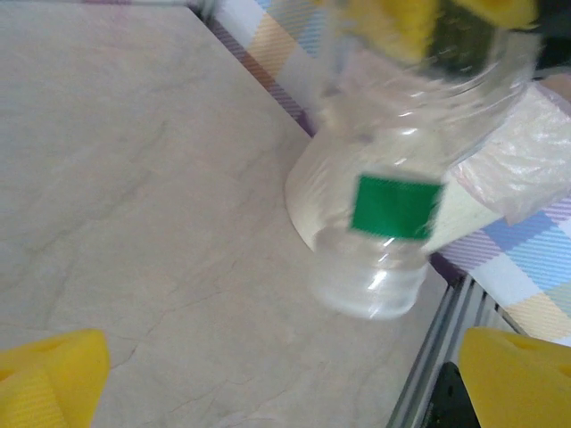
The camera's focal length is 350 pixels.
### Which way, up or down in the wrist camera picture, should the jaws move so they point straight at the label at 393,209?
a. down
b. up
b. up

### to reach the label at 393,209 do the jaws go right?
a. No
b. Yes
b. Yes

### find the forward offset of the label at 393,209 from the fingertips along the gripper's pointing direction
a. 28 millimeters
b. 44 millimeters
a. 28 millimeters

